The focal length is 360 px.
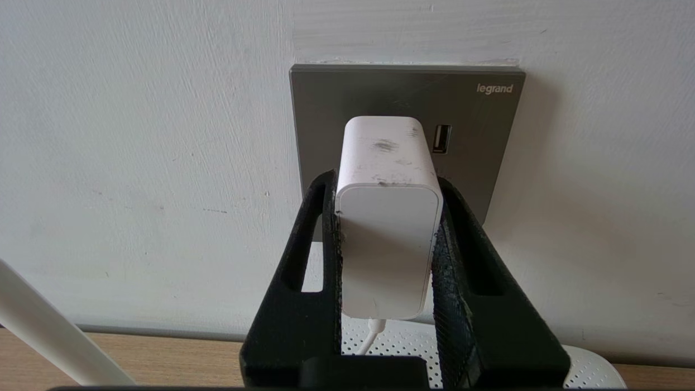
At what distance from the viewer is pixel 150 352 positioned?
0.236 m

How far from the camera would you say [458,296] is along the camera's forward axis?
7.9 centimetres

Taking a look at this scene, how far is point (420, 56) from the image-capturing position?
0.429ft

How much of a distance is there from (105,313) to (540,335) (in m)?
0.276

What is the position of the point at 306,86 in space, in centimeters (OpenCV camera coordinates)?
(-1.5, -3.9, 13.2)

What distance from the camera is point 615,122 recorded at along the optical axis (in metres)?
0.140

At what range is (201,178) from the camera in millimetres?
173

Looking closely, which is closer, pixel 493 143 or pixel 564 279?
pixel 493 143

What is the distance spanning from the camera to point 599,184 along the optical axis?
0.157 meters

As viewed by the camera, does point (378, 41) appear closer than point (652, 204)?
Yes

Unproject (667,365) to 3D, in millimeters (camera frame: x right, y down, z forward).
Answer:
(213, 113, 235)

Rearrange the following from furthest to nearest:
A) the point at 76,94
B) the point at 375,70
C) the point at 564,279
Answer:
the point at 564,279 → the point at 76,94 → the point at 375,70

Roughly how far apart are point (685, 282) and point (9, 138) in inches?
13.62

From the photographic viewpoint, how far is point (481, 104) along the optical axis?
0.433 ft

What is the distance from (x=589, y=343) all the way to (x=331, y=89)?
0.751 feet

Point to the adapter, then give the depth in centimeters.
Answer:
(386,217), 10.5 centimeters

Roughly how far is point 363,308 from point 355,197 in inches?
1.90

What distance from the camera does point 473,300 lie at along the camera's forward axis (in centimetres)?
7.6

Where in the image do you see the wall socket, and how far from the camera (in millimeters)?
(484, 133), 139 millimeters
